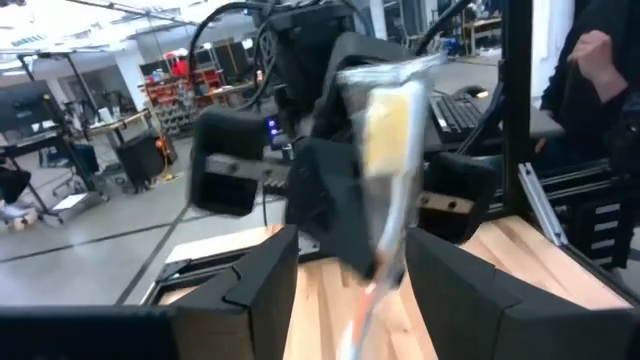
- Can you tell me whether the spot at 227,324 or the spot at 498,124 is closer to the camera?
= spot at 227,324
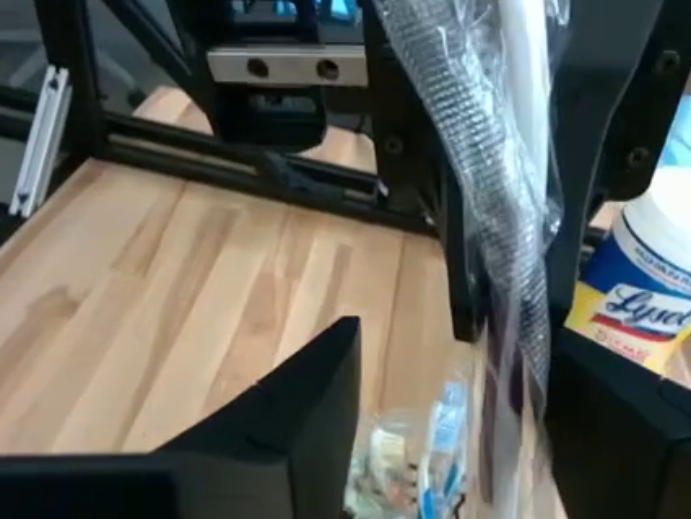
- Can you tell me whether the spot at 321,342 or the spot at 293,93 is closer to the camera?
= spot at 321,342
